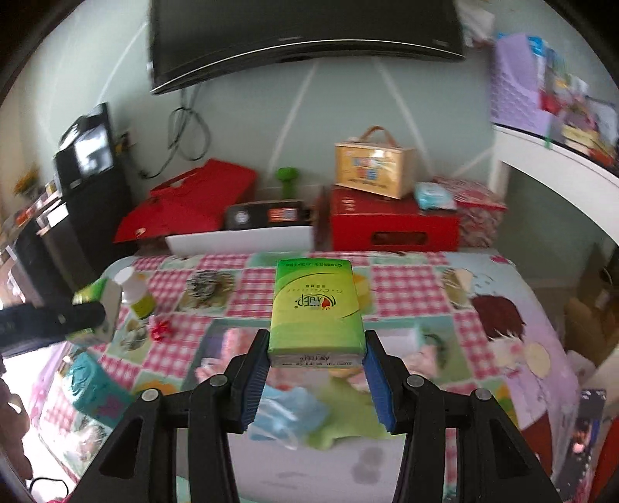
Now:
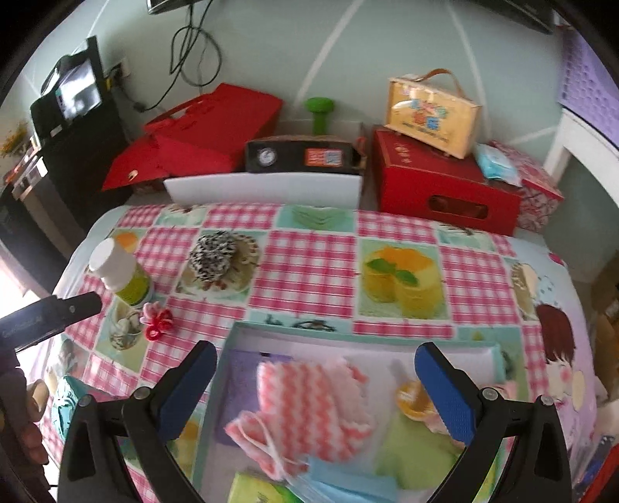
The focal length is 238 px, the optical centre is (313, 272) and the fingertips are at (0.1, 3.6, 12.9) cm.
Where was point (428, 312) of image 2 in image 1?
[358, 311]
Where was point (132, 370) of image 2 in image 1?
[136, 363]
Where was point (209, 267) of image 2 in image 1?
[199, 289]
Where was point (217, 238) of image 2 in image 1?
[206, 273]
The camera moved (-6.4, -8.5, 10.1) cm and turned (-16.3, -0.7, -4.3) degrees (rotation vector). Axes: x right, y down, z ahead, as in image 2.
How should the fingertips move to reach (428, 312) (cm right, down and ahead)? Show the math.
In image 1: (358, 311)
Lens distortion: too large to triangulate
Depth ~ 25.4 cm
Right of the camera ~ 13.5 cm
Down from the camera ~ 4.7 cm
From the fingertips = (right, down, depth) - fingertips = (13.5, 4.7, 25.4) - (0.1, 3.6, 12.9) = (13.4, 1.1, 12.5) cm
Between the fingers? no
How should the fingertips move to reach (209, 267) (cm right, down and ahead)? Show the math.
In image 1: (199, 289)
Lens distortion: small
With the camera's turn undone = (199, 289) rotated by (16.3, 0.7, 4.3) degrees = (201, 212)
Disparity in y = 212 - 267 = -55 px
Pixels from centre = 212 - 272 = -60 px
Depth = (focal length * move down - pixels from centre * move ahead) / disparity = (238 * (-8.5) - (-60) * 10.1) / (-55) = (-2023 - (-606)) / (-55) = -1417 / (-55) = 25.8 cm
Right of the camera ~ -12.2 cm
Down from the camera ~ -0.7 cm
From the fingertips = (right, down, depth) - fingertips = (-12.2, -0.7, 25.8) - (0.1, 3.6, 12.9) = (-12.3, -4.3, 12.9) cm
Between the fingers? no
